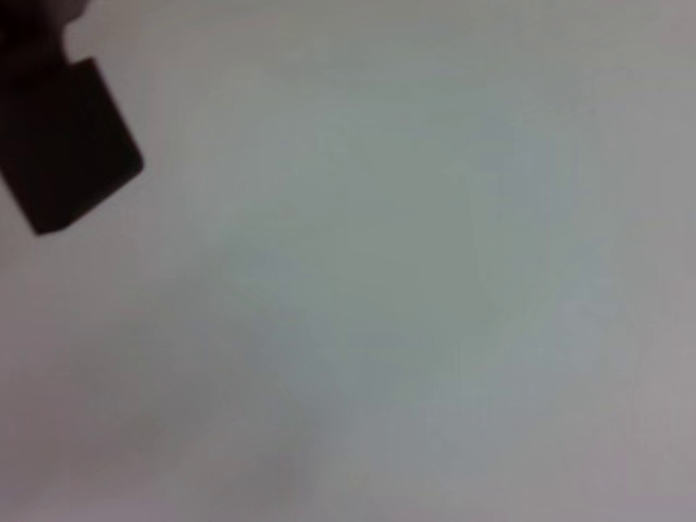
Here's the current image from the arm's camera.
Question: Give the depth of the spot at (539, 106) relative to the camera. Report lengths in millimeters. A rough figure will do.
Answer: 197

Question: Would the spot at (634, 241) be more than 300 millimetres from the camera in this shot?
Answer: no

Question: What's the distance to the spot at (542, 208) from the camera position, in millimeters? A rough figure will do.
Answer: 195

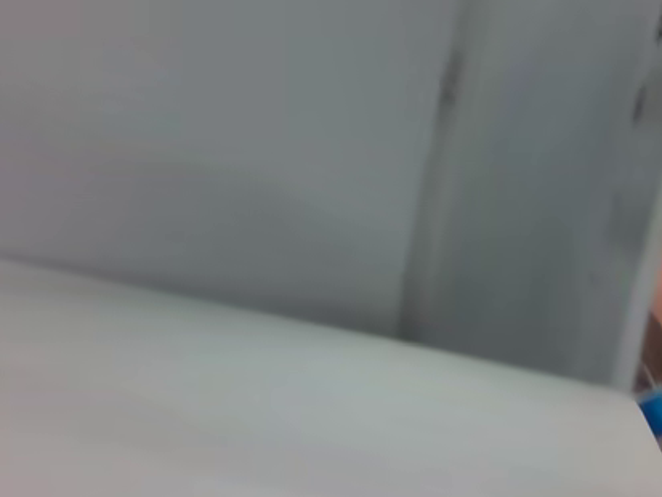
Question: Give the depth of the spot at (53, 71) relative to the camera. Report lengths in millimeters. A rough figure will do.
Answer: 763

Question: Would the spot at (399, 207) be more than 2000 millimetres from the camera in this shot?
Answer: no

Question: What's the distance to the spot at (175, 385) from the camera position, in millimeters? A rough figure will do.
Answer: 639

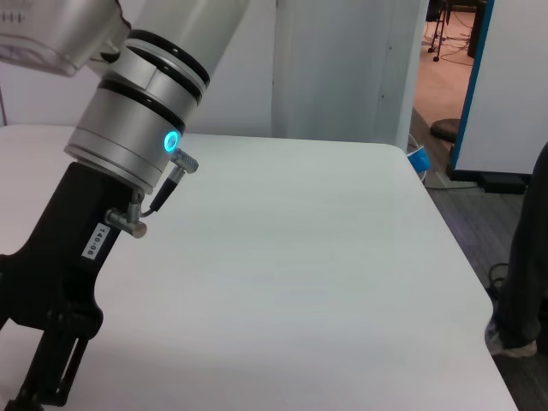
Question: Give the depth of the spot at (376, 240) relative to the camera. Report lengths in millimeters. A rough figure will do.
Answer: 506

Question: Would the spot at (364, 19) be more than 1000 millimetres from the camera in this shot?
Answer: no

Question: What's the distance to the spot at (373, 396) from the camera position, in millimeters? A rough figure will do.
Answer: 334

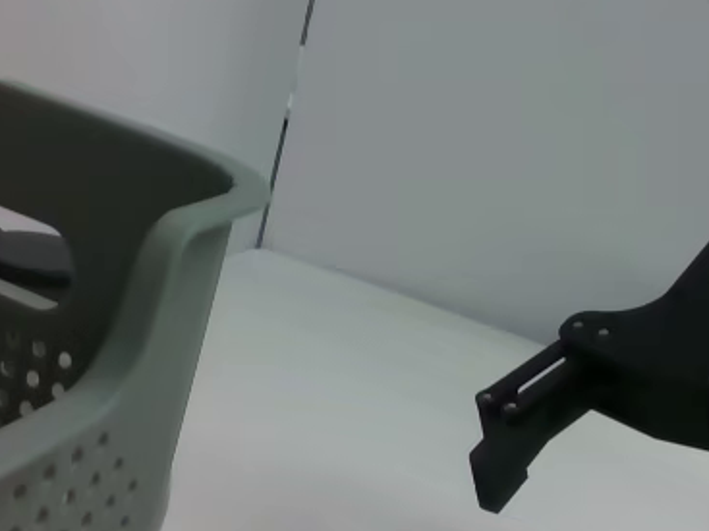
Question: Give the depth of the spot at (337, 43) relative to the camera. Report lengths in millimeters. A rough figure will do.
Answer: 858

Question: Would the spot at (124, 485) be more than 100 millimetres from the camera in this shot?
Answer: yes

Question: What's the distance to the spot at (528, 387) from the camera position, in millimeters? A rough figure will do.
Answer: 391

